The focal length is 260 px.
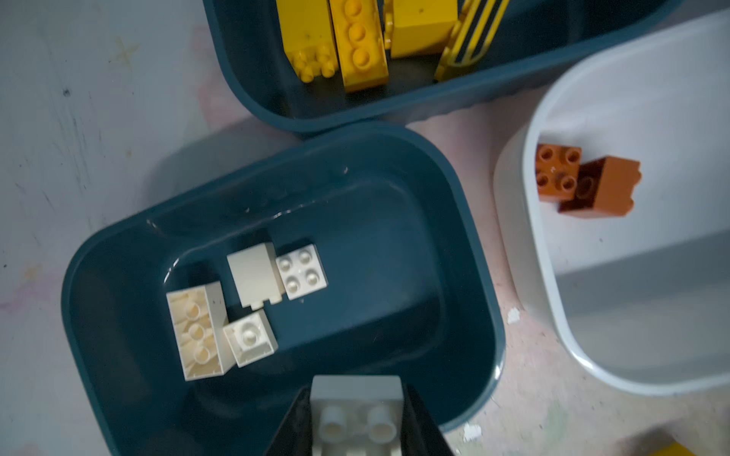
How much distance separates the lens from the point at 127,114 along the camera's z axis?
8.46 inches

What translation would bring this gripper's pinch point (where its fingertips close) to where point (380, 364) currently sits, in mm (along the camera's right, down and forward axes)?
(20, 37, 110)

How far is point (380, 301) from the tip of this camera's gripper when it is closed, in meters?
0.111

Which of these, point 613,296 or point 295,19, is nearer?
point 295,19

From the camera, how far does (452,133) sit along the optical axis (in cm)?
19.1

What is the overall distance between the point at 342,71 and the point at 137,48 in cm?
17.7

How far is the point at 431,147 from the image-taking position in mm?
132

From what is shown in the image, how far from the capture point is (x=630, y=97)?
16.8 centimetres

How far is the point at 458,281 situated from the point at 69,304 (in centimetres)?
24.8

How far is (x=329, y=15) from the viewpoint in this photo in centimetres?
16.8

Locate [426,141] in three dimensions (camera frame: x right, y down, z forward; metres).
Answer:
(0.037, -0.051, 0.133)

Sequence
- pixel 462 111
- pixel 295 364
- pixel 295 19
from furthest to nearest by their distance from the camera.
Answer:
pixel 295 364, pixel 462 111, pixel 295 19

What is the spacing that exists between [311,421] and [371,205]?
14.7cm

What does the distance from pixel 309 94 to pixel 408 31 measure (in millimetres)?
80

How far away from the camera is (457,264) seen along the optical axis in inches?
6.24

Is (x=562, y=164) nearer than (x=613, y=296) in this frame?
Yes

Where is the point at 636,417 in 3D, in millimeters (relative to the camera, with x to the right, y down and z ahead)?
(218, 122, 197)

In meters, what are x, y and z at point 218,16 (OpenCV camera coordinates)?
(-0.077, -0.121, 0.143)

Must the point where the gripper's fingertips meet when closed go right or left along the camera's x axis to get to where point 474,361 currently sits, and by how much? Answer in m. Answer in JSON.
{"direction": "right", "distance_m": 0.071}

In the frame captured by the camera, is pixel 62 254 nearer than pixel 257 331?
No

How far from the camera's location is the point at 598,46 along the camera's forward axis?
0.124 meters

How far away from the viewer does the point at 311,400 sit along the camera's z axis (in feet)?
0.252

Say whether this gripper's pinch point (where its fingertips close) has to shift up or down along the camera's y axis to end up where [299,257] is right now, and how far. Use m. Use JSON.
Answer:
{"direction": "up", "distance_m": 0.044}

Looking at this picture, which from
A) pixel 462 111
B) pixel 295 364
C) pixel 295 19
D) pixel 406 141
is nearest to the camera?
pixel 406 141

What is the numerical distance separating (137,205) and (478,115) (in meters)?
0.285

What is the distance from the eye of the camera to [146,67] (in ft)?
0.691

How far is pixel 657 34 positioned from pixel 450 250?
0.438 feet
